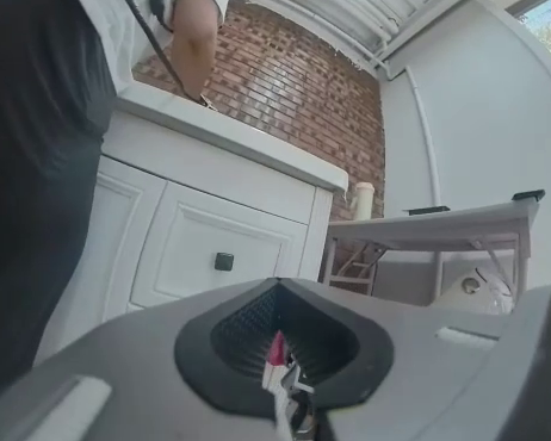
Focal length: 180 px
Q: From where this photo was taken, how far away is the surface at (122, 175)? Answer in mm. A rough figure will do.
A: 258 mm
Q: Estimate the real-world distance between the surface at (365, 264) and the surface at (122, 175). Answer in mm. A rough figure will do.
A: 1109 mm
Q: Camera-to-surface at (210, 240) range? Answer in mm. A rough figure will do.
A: 317 mm
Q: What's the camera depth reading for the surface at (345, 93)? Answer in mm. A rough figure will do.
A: 1194 mm
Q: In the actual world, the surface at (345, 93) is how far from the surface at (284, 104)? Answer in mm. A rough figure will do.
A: 664 mm
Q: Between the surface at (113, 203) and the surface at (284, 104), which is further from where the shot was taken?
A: the surface at (284, 104)
